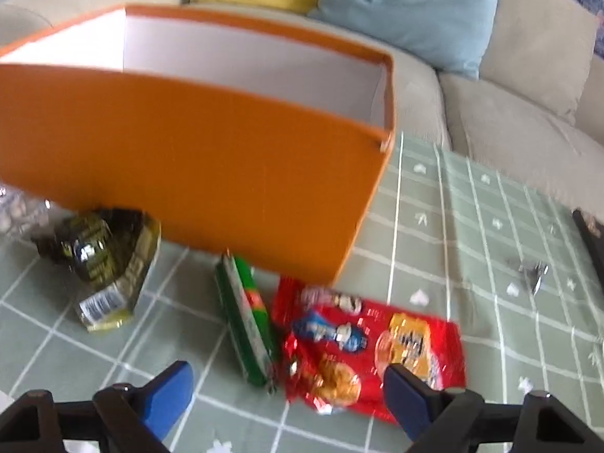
Q: To bring the red snack bag located at <367, 352> to the green stick pack located at <246, 320>, should the robot move it toward the left or the right side of the image?
A: left
Q: If the small metal clip located at <528, 271> stays put, which way does the green stick pack located at <246, 320> go to reach it, right or left?
A: right
Q: Is the green stick pack located at <246, 320> more than 1 cm in width? (yes/no)
A: yes
Q: Image-space vertical direction needed to move the small metal clip located at <528, 271> onto the red snack bag located at <367, 352>: up or down?
A: down
Q: Look at the red snack bag located at <367, 352>. Is the small metal clip located at <528, 271> closer to the camera than that, or farther?
A: farther
Q: Is the green stick pack located at <246, 320> supposed to come closer to the camera or go farther from the camera to get to the small metal clip located at <528, 271>?
A: farther
